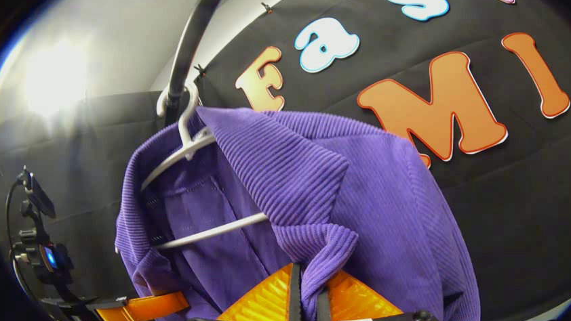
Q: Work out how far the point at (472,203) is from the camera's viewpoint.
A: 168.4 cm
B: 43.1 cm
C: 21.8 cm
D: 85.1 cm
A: B
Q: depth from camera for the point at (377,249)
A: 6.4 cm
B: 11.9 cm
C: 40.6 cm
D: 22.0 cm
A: B
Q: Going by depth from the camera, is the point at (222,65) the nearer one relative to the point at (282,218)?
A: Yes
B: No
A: B
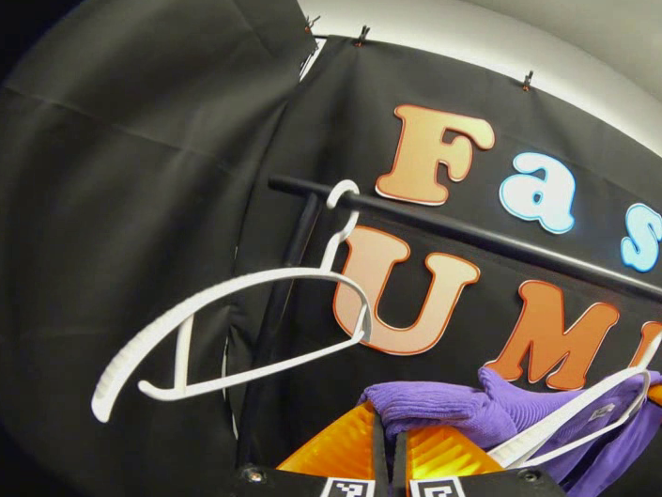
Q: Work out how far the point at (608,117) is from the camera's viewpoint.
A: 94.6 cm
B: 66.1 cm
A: B
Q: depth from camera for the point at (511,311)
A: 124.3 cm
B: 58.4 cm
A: B
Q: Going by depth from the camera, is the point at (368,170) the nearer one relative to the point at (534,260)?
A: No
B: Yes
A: A
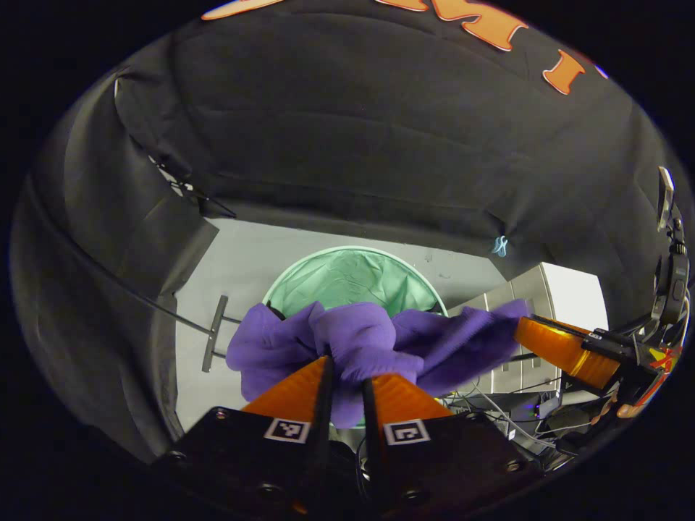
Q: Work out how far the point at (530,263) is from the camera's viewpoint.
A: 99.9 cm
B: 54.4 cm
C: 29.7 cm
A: A
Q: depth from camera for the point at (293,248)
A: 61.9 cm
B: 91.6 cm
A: B
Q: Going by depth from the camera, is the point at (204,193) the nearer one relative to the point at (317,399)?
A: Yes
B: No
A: B
